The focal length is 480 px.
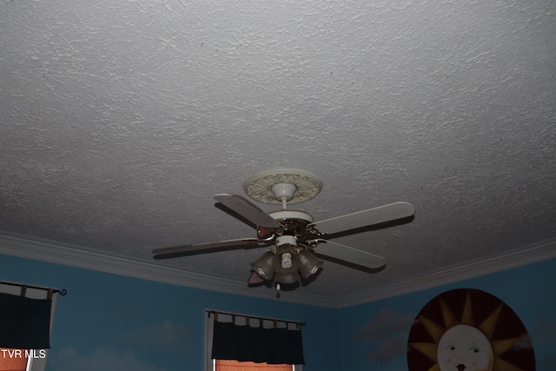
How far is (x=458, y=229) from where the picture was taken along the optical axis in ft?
11.0

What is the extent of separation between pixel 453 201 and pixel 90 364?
2691 millimetres

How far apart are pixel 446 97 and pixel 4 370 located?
3102 mm

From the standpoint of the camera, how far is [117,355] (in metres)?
3.53

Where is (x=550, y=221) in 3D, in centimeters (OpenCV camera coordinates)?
(185, 24, 327)

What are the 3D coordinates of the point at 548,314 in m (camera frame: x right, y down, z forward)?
(2.05, 0.97, 3.64)

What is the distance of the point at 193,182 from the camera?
260 centimetres

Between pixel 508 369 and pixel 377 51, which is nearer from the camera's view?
pixel 377 51

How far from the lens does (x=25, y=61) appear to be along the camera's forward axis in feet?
5.66

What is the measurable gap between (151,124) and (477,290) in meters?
3.22

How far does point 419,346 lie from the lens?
171 inches

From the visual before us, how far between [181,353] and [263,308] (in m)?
1.00

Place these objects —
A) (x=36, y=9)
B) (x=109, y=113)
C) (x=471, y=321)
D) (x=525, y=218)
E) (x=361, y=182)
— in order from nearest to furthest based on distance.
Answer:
(x=36, y=9) < (x=109, y=113) < (x=361, y=182) < (x=525, y=218) < (x=471, y=321)

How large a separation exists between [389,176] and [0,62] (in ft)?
6.11

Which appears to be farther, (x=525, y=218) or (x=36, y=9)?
(x=525, y=218)

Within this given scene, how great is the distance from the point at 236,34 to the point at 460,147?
1.30 metres

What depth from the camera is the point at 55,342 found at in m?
3.29

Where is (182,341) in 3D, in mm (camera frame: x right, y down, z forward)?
(-779, 1262, 3906)

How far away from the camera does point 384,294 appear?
4793 millimetres

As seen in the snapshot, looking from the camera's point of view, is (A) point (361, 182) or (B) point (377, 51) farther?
(A) point (361, 182)

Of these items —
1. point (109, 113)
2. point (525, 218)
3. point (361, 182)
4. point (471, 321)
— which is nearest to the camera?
point (109, 113)

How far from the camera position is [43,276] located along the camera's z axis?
340cm

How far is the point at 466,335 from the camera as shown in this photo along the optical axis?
4012 millimetres
